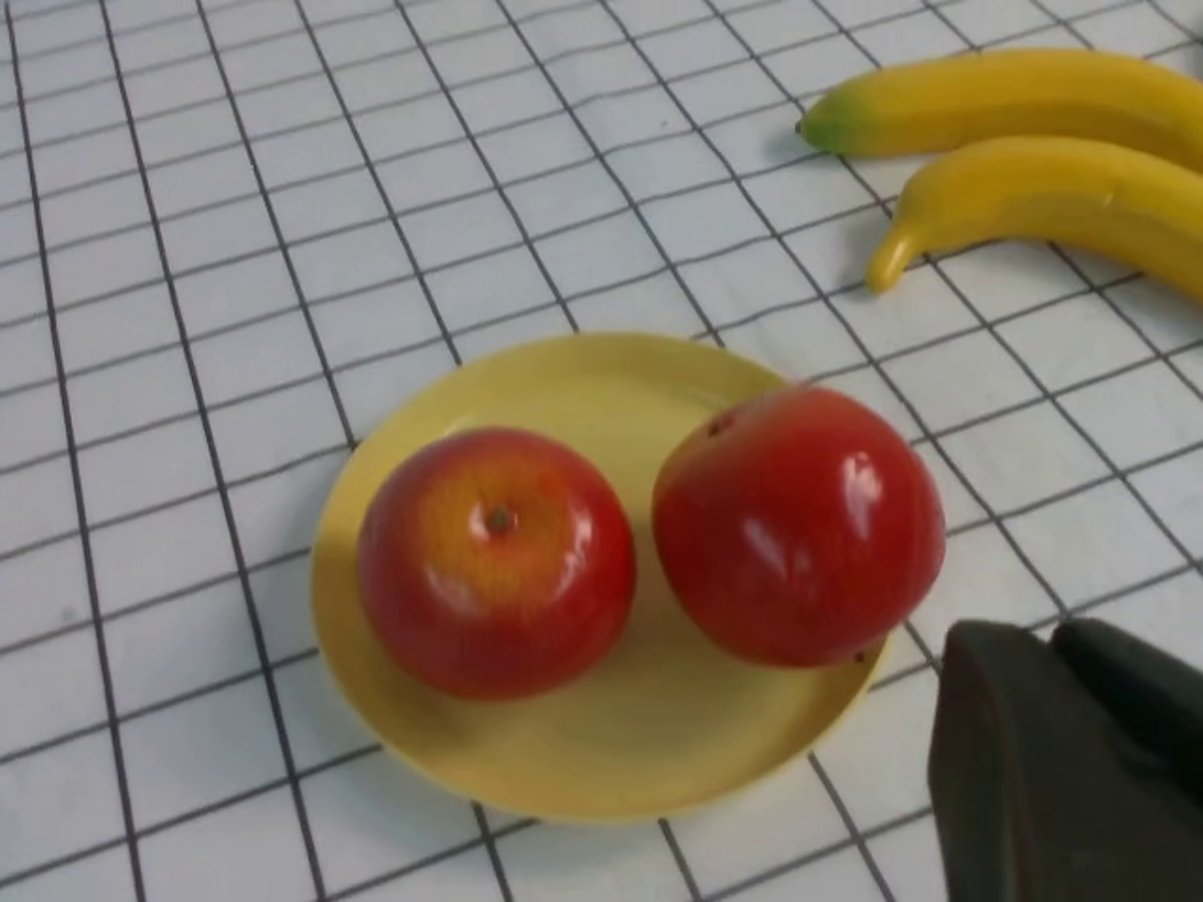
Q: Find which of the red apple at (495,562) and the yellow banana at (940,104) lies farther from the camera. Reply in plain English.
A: The yellow banana is the farther one.
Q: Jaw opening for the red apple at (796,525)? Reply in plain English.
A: 76 millimetres, roughly.
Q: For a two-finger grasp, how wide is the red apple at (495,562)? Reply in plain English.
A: 76 millimetres wide.
